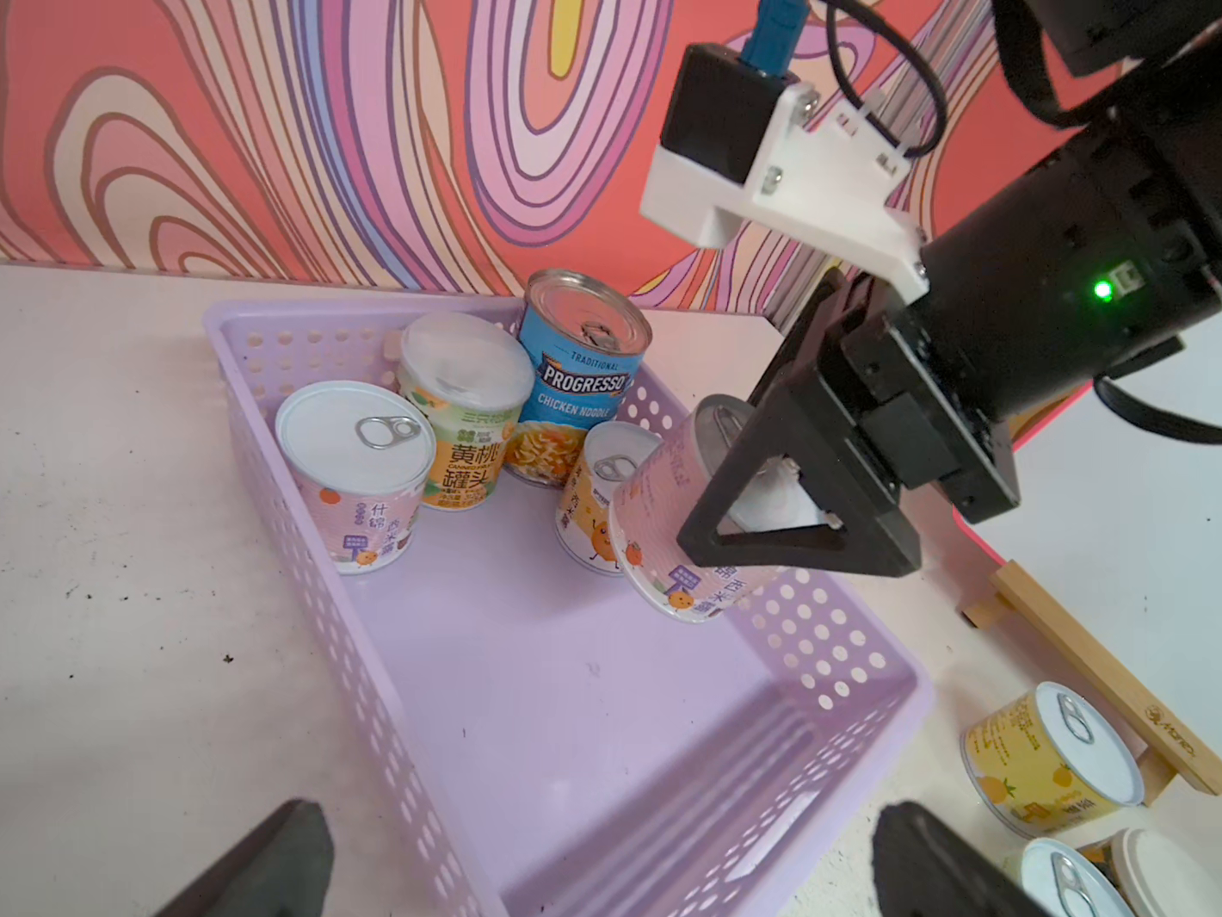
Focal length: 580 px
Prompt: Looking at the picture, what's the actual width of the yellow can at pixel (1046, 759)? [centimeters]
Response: The yellow can at pixel (1046, 759): about 9.6 centimeters.

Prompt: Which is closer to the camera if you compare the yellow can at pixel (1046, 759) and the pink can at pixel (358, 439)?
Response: It's the pink can.

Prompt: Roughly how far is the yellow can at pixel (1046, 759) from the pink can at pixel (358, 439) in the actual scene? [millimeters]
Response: Approximately 435 millimeters.

